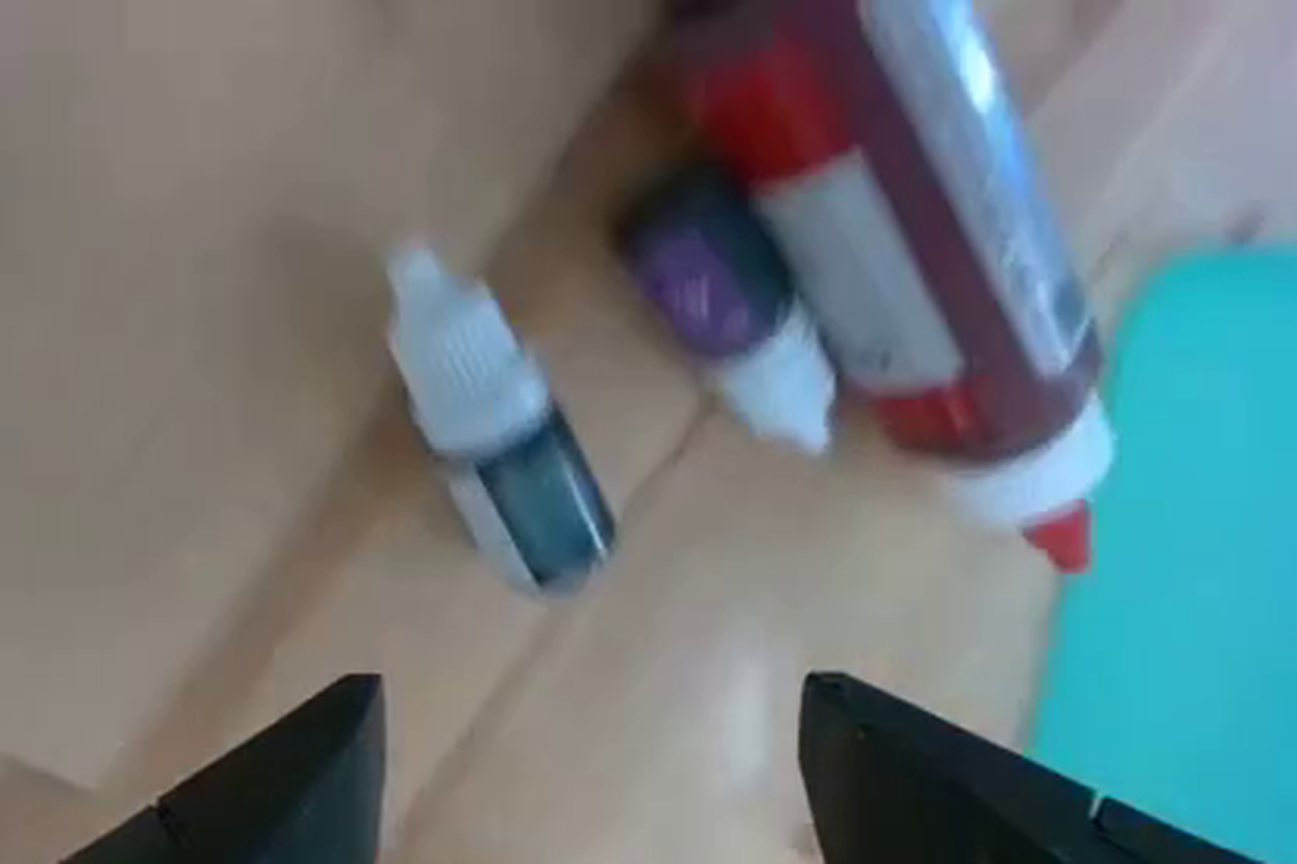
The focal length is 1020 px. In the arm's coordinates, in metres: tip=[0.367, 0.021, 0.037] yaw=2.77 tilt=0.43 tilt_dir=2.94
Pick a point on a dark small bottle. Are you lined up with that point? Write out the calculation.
Dark small bottle: at (506, 469)
Spot straight below the gripper: (452, 594)
Offset right in the image ≈ 0.001 m
Offset up in the image ≈ 0.022 m
Image right, in the arm's axes = (cos(yaw), sin(yaw)) = (cos(2.77), sin(2.77)) = (-0.932, 0.363)
Image up, in the arm's axes = (-sin(yaw), cos(yaw)) = (-0.363, -0.932)
Move = offset right × image right + offset up × image up = 0.001 × (-0.932, 0.363) + 0.022 × (-0.363, -0.932) = (-0.009, -0.020) m
Goal = tip + move = (0.367, 0.021) + (-0.009, -0.020) = (0.358, 0.001) m
Length of the move = √((-0.009)² + (-0.020)²) = 0.022 m
Lined up (within 0.02 m)? 0.022 ≥ 0.02, so no
